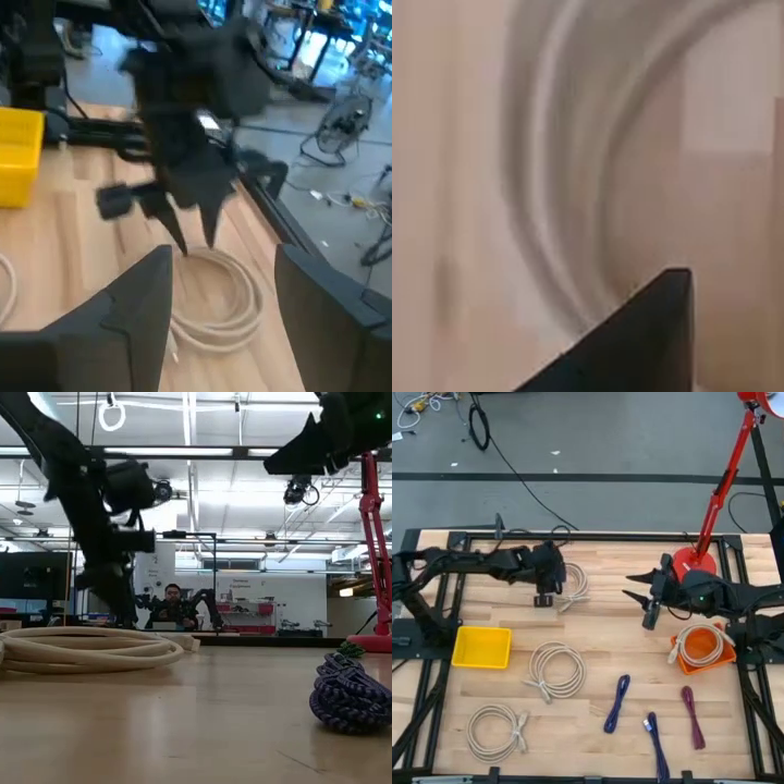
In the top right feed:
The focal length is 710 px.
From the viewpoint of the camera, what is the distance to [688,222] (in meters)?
0.165

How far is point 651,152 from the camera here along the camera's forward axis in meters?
0.170

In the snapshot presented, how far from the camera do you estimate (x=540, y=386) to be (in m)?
0.072

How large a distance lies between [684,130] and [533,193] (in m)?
0.038

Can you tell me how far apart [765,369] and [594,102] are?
0.238ft

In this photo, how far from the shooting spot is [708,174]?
6.41 inches

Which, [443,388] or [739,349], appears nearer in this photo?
[739,349]

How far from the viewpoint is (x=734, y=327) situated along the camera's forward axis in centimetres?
15.9

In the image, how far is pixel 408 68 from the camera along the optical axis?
0.685 ft

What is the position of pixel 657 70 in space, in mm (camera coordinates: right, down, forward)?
(17, -30, 167)

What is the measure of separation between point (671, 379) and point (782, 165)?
8.4cm

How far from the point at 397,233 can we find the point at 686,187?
0.088 m

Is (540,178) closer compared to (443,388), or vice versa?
(540,178)

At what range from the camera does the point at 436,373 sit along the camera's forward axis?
7.97 inches

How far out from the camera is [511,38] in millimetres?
161

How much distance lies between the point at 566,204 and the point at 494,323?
0.047m

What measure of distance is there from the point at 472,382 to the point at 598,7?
10.4 cm

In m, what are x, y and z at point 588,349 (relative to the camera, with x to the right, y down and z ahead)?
(0.000, 0.017, 0.080)

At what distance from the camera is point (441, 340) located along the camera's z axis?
0.202 meters

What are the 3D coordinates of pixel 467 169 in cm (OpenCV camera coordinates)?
(-3.1, -0.7, 19.8)
